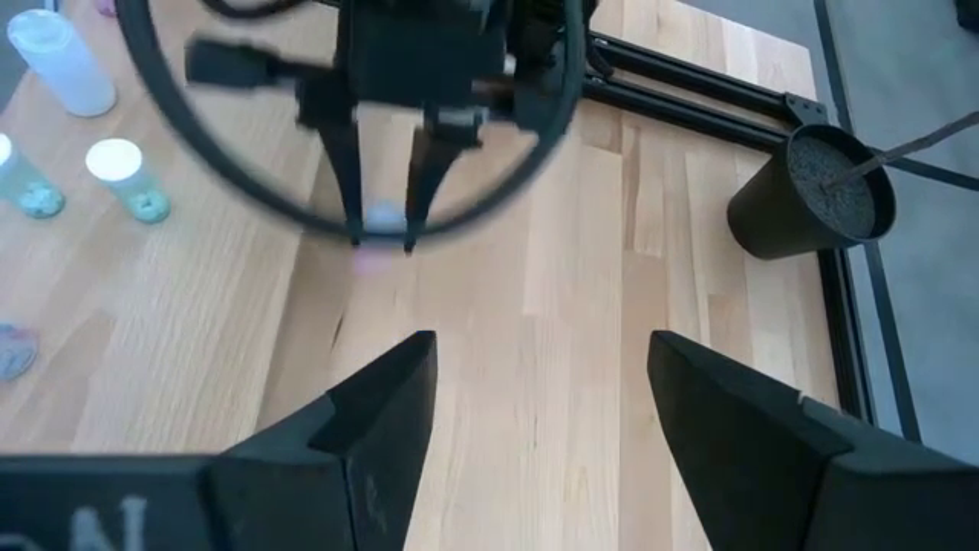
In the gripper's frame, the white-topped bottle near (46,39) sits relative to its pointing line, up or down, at 0.084 metres up.
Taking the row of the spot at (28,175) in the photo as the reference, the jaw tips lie below it.
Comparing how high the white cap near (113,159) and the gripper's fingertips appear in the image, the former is higher.
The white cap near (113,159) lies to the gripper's left.
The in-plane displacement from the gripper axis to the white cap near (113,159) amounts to 0.218 metres left and 0.021 metres up.
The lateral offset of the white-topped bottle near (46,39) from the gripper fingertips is 0.269 metres left.
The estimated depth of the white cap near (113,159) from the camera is 0.264 metres.
